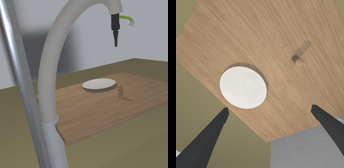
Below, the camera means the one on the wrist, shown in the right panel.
<question>How far from the camera would you say point (262,77) is? Use a full sentence.</question>
<answer>Point (262,77) appears at a camera distance of 42.6 cm.</answer>
<question>Of the two, the plate located at (242,87) and point (260,25), which one is farther back? Use a full sentence.</question>
<answer>Of the plate located at (242,87) and point (260,25), the more distant from the viewpoint is the plate located at (242,87).</answer>
<question>Quick one: depth of the cylinder located at (297,60)? Use a full sentence.</question>
<answer>The range from the camera to the cylinder located at (297,60) is 29.6 cm.</answer>
<question>Estimate depth: point (264,115). Use a full sentence.</question>
<answer>Point (264,115) lies at roughly 53.4 cm from the camera.</answer>
